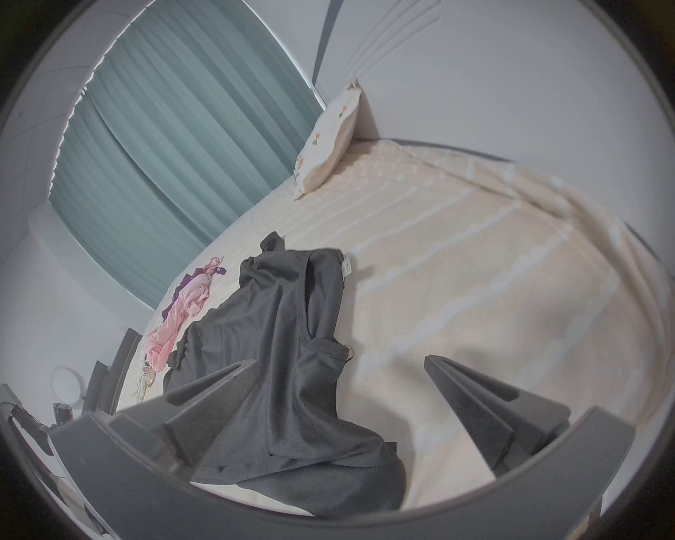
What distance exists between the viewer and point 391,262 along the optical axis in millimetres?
218

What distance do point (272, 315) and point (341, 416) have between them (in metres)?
0.170

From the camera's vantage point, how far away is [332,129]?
0.493 meters

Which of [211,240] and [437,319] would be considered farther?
[211,240]

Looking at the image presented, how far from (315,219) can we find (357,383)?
0.360 meters

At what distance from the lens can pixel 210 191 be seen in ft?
4.397

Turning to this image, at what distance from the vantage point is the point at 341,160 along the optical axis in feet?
2.130

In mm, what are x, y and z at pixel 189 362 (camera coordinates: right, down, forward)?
(-342, 213, 321)

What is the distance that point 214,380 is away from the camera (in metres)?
0.061

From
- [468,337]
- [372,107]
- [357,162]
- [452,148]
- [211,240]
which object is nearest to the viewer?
[468,337]

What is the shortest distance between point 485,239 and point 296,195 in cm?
57.7

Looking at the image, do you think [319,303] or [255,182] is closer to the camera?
[319,303]

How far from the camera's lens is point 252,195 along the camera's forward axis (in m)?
1.468

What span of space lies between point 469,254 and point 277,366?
0.243m

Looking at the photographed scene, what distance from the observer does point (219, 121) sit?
101.6 centimetres

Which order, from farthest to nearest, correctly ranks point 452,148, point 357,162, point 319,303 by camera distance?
point 357,162 > point 452,148 > point 319,303

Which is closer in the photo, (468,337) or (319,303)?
(468,337)

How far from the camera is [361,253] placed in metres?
0.258

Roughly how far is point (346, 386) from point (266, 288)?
235mm

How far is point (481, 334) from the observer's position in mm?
116

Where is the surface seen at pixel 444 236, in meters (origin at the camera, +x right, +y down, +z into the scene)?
(0.132, -0.042, 0.201)

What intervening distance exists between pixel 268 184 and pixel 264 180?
54 mm

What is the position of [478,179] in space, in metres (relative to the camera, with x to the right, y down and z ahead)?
(0.213, -0.137, 0.214)
